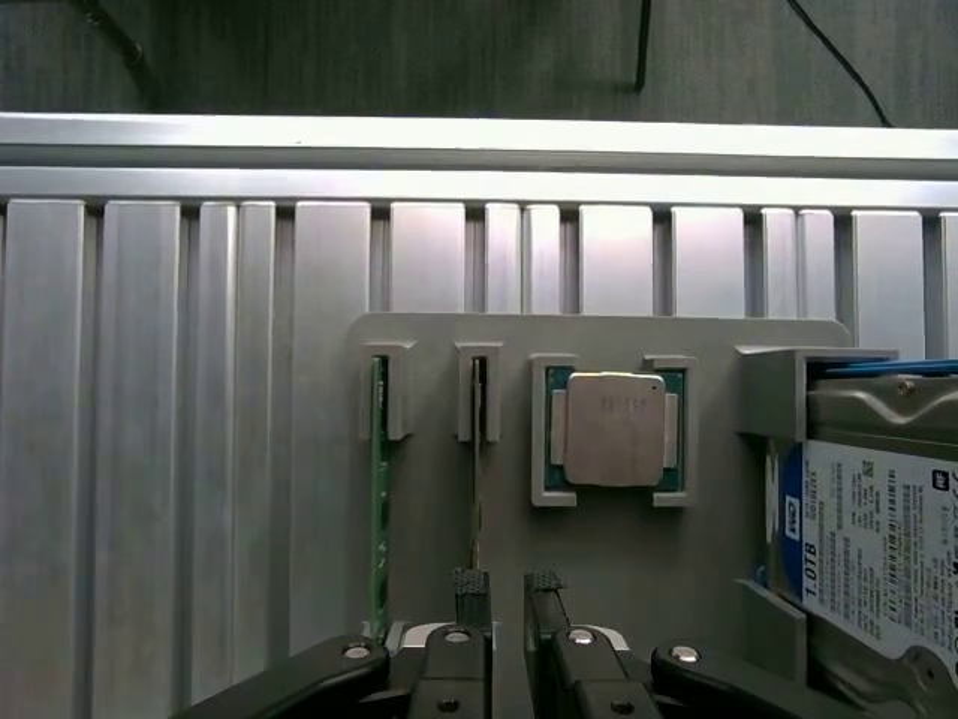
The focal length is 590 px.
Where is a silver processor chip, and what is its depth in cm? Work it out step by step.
Location: (614, 442)
Edges: (612, 486), (616, 374)
Apparent span = sqrt((616 - 612)^2 + (486 - 374)^2) = 112 px
Actual span ≈ 4.3 cm
Distance = focal length * actual span / apparent span = 590 * 4.3 / 112 = 22.7 cm
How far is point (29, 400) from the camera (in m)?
0.239
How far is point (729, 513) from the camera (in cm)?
24.0
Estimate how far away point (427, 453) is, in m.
0.237
